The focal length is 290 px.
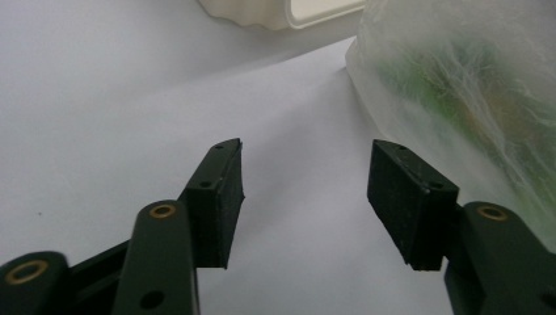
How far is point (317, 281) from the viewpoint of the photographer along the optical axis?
0.454ft

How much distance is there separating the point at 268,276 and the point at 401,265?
0.07 m

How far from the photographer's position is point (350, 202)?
0.527ft

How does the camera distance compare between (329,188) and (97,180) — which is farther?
(329,188)

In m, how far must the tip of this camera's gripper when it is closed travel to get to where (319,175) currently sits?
0.06

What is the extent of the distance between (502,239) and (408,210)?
0.02 meters

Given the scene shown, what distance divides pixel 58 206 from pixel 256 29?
158mm

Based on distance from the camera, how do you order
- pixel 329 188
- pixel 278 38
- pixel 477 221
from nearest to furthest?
pixel 477 221
pixel 329 188
pixel 278 38

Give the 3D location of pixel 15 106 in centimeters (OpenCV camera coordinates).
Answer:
(-12.8, -2.5, 13.8)

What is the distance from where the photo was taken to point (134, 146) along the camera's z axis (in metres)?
0.14

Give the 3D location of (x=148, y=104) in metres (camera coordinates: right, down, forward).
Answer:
(-0.071, -0.029, 0.156)

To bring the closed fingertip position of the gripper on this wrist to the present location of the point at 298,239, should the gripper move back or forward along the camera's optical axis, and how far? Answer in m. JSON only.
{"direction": "forward", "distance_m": 0.033}

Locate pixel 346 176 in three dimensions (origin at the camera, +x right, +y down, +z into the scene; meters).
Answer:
(0.041, 0.011, 0.168)

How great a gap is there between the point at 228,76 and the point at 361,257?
0.13 m

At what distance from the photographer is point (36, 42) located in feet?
0.51

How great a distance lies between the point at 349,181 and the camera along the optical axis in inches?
6.57

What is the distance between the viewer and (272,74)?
187mm

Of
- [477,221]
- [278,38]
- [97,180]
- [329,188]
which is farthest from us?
[278,38]

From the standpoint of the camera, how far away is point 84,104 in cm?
14.7

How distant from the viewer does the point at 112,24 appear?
0.571ft

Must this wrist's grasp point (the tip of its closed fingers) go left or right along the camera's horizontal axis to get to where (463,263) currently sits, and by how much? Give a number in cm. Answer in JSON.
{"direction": "right", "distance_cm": 3.4}

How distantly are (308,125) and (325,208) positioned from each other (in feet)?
0.17

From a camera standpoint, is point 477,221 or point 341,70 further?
point 341,70

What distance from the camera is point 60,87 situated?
0.15 meters

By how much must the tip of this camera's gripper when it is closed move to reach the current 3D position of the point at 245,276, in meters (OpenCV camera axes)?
(-0.025, 0.053, 0.020)

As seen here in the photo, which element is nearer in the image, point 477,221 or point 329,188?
point 477,221
